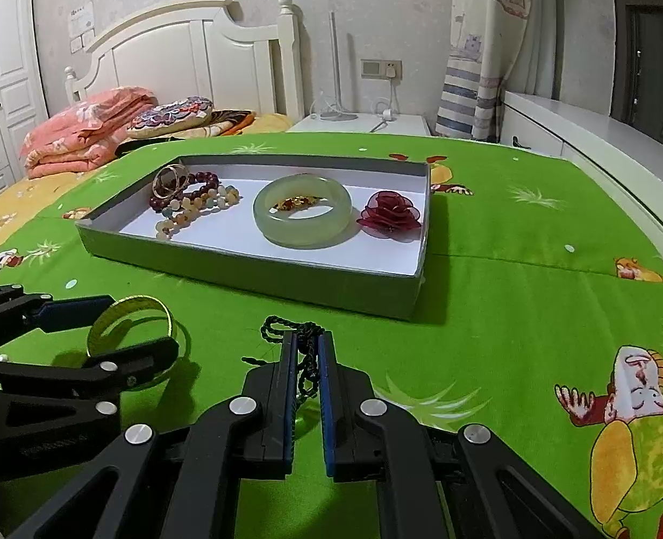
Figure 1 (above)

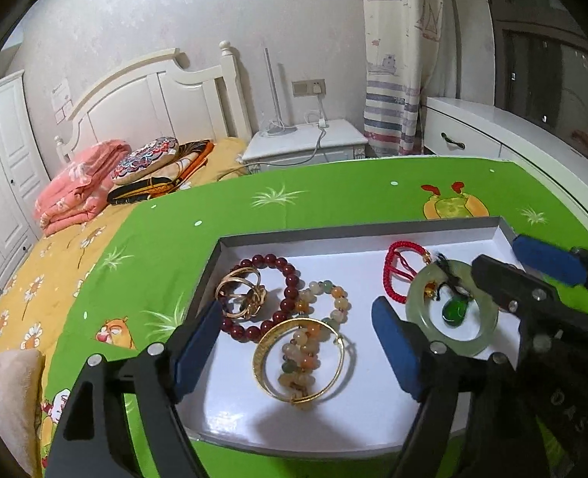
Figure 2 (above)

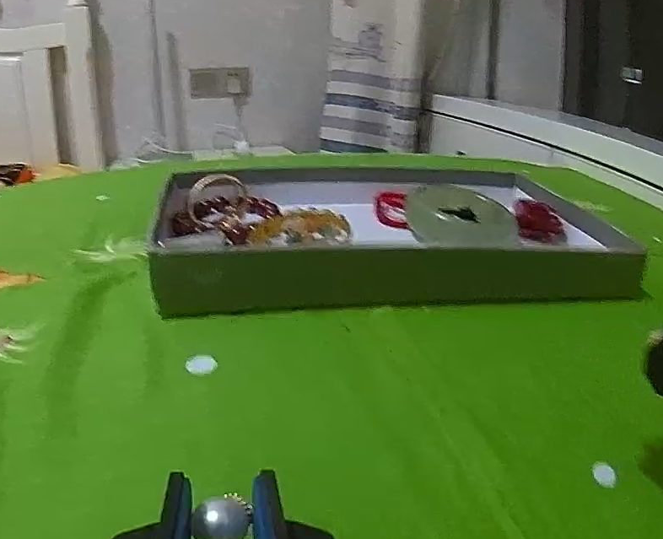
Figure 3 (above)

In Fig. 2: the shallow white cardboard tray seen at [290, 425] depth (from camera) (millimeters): 112
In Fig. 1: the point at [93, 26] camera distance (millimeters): 1167
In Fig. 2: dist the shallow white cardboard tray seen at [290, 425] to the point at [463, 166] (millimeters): 426
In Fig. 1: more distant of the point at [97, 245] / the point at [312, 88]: point at [312, 88]
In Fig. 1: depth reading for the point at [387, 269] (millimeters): 218
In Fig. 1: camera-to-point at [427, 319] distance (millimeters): 183
